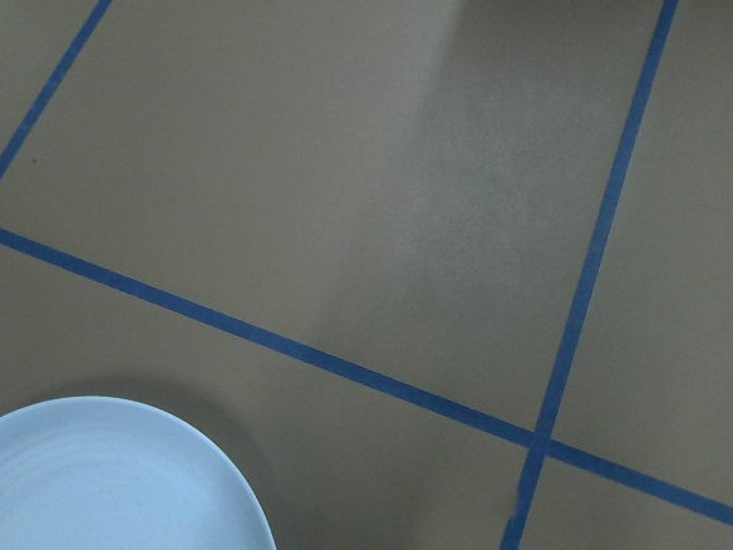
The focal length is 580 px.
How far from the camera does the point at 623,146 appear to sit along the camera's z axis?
39.7cm

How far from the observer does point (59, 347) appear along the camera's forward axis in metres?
0.36

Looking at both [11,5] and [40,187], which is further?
[11,5]

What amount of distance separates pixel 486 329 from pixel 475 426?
60mm

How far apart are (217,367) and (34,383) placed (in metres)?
0.11

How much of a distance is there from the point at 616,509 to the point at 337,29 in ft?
1.20

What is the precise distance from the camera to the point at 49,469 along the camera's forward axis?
0.33 m

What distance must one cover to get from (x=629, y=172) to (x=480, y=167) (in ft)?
0.33

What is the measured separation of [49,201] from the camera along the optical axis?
1.278 ft

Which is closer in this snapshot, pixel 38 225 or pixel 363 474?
pixel 363 474

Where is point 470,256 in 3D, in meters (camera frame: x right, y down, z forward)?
(0.067, -0.012, 0.377)

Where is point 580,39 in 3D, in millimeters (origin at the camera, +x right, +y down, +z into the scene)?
(154, -170, 422)

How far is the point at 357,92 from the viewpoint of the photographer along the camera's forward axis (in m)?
0.41

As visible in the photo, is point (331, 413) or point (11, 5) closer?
point (331, 413)

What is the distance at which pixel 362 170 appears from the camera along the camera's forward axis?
39.4cm

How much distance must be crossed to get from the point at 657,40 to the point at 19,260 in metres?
0.47

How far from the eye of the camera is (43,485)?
33.3 centimetres

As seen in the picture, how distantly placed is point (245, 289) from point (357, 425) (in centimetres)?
11.1

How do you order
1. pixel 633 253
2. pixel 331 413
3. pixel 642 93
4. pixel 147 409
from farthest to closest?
pixel 642 93 → pixel 633 253 → pixel 331 413 → pixel 147 409

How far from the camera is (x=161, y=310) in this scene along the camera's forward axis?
1.210 feet

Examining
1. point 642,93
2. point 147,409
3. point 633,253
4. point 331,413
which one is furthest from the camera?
point 642,93

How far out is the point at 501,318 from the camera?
36.6 cm

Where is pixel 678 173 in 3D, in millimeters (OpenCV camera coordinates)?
(209, -68, 392)
